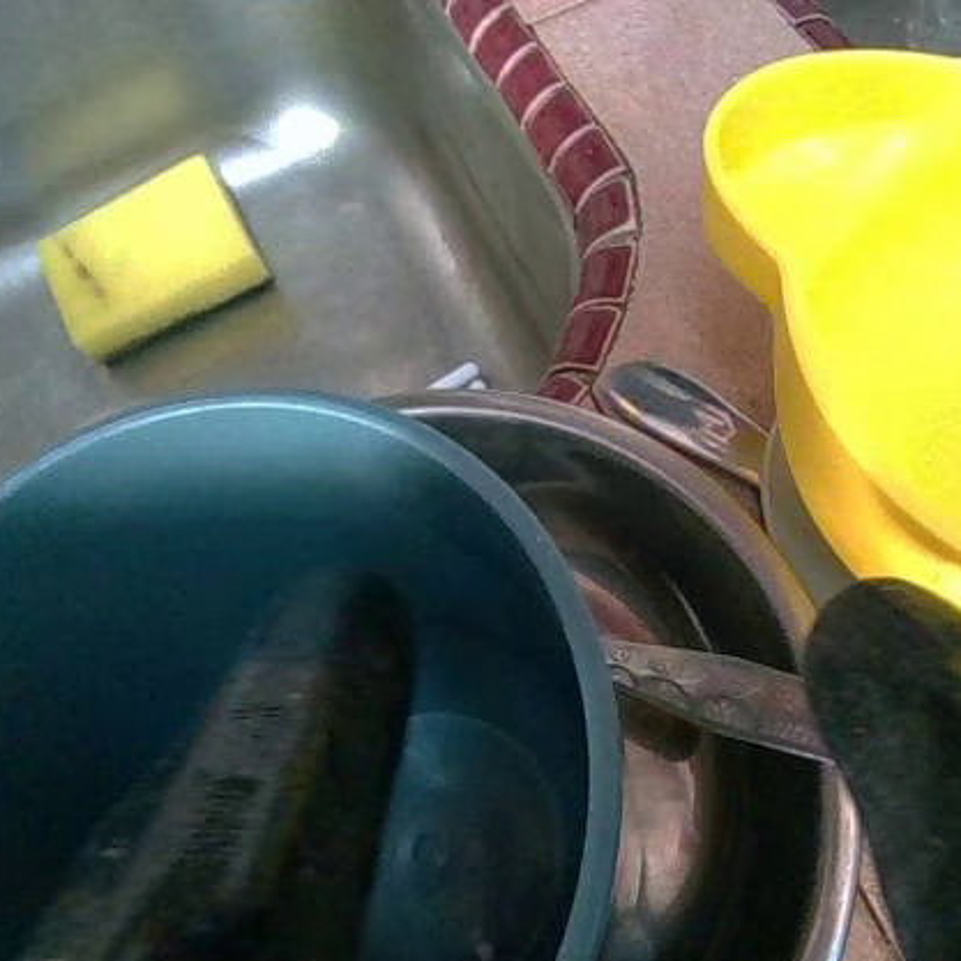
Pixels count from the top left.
the yellow sponge width estimate:
3.6 inches.
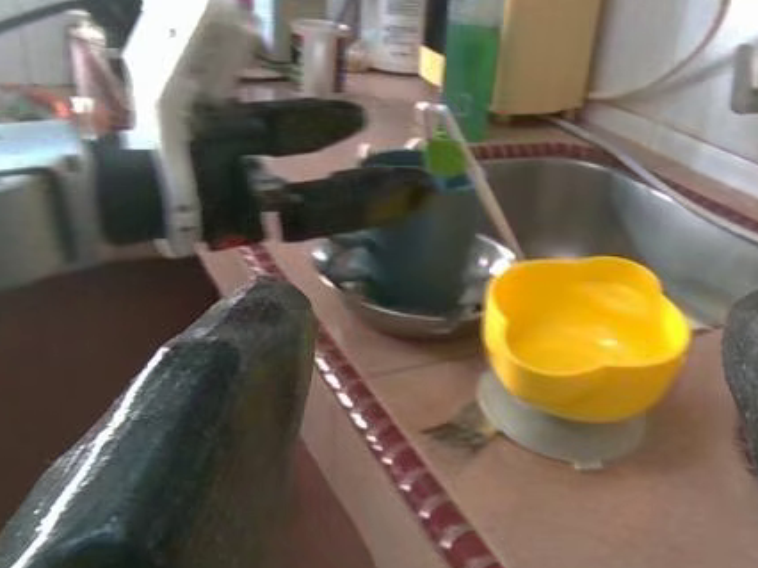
the bowl at <584, 335> width estimate:
4.2 inches.
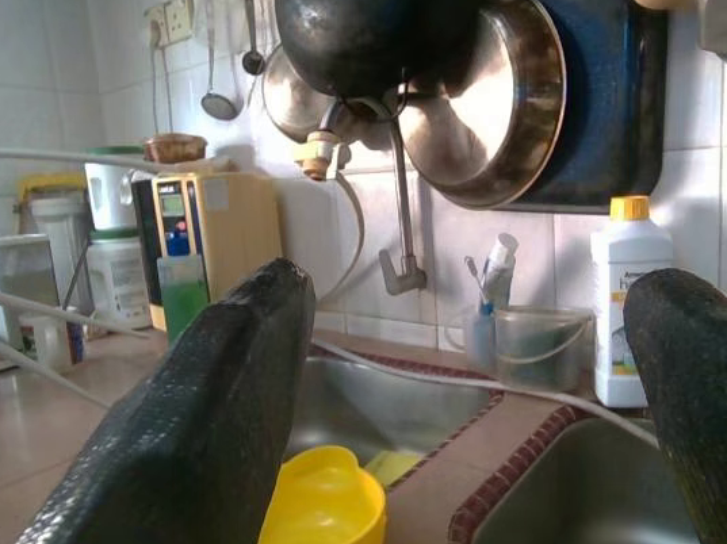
the steel bowl at <482, 117> width estimate:
6.4 inches.
